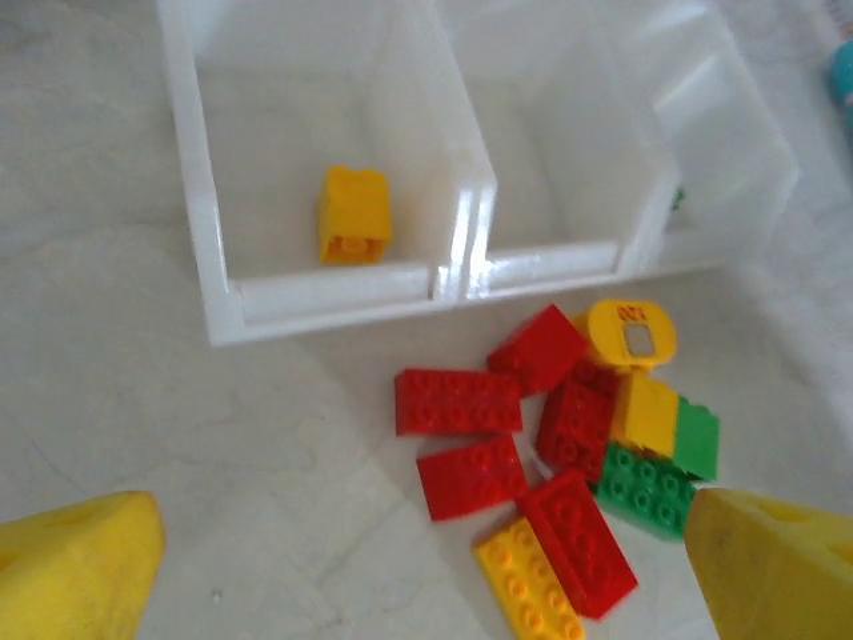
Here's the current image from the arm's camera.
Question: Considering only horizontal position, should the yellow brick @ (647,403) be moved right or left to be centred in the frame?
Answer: left

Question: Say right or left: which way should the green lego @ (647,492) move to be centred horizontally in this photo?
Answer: left

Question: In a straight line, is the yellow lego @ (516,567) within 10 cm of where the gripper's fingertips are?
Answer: no

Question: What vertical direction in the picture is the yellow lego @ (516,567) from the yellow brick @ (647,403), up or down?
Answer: down

